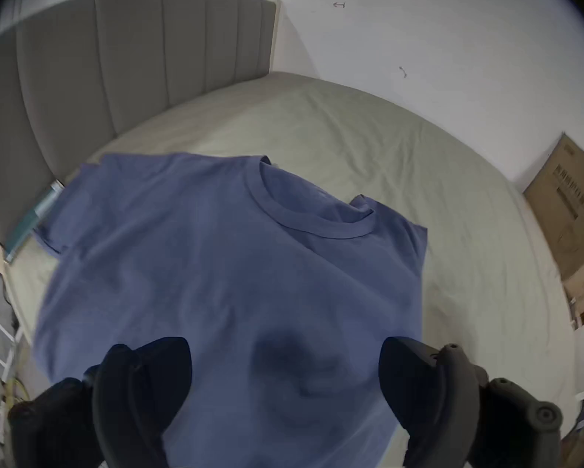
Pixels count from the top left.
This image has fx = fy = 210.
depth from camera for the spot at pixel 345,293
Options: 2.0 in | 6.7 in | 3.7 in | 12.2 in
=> 6.7 in
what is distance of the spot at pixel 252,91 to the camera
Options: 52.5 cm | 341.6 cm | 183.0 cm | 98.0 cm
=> 52.5 cm
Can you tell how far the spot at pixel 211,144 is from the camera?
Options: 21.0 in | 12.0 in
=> 12.0 in
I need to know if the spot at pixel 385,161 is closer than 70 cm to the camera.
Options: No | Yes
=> Yes
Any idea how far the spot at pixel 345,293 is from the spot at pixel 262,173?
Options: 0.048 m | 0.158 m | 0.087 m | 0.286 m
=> 0.158 m
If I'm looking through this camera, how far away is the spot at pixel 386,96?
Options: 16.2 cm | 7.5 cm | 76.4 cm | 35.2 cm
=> 76.4 cm
